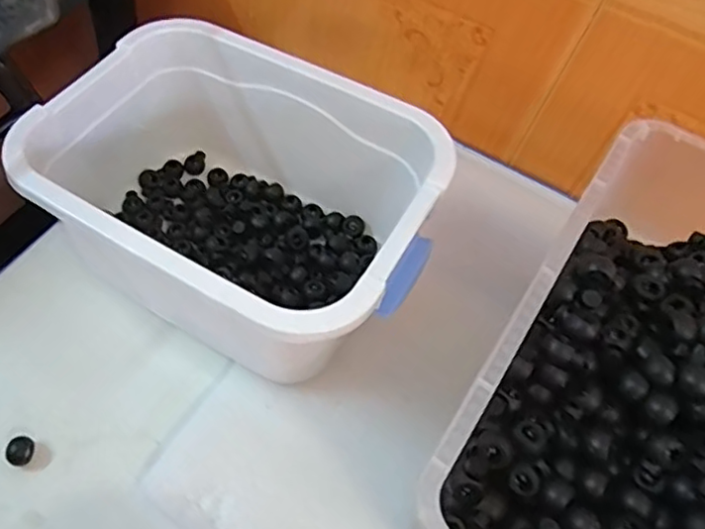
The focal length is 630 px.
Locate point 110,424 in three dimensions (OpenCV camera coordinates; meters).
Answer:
(-0.160, 0.106, 0.401)

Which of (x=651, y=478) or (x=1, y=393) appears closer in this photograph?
(x=651, y=478)

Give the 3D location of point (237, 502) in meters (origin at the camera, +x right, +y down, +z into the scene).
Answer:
(-0.073, 0.147, 0.390)

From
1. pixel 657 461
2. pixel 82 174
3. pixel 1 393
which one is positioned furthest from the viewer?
pixel 82 174

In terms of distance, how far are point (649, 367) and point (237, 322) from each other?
24.4 cm

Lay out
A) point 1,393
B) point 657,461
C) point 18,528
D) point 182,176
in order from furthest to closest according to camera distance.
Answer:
point 182,176
point 1,393
point 18,528
point 657,461

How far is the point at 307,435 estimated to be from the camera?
0.42 meters

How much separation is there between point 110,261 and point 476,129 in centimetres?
34.1

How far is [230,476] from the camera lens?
1.297 ft

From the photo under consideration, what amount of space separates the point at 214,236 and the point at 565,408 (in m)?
0.26

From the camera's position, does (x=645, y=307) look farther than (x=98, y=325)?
No

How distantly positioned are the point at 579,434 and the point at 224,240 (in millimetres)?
264

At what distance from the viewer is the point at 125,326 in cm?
44.2

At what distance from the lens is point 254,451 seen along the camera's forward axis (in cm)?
40.5

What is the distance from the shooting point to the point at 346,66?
0.60 m

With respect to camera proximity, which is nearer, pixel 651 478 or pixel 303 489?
pixel 651 478

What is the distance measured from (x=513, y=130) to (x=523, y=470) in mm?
331

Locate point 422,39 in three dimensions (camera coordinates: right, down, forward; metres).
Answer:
(0.057, -0.190, 0.536)

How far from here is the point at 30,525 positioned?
0.36 m

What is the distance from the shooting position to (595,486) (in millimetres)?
323

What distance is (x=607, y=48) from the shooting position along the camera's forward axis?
476mm

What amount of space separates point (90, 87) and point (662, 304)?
0.38 meters

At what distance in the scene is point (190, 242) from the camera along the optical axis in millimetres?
470
